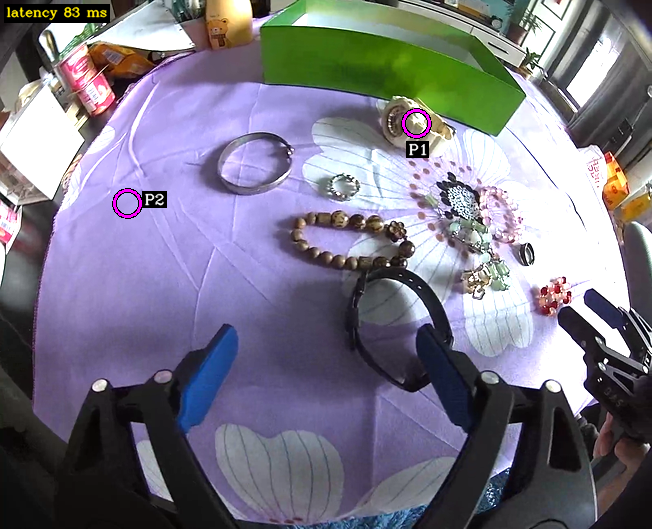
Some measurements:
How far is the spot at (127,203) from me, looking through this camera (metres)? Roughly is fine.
It's roughly 0.16 m from the lens.
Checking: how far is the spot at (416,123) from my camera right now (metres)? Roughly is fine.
Maybe 0.16 m.
